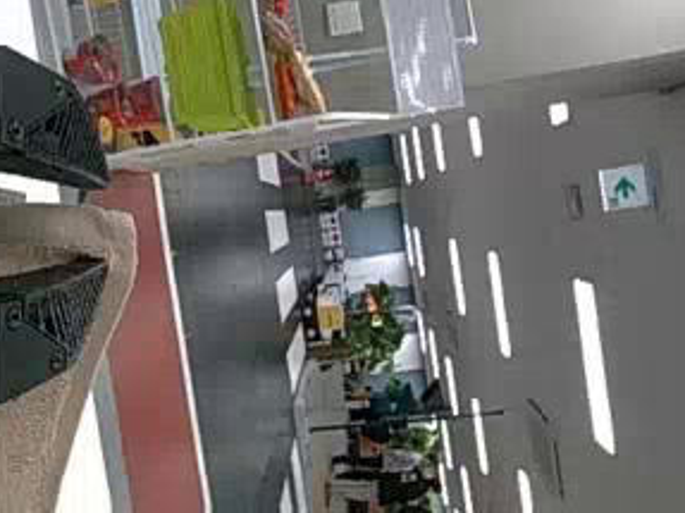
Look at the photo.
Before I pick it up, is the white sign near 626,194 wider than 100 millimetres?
Yep
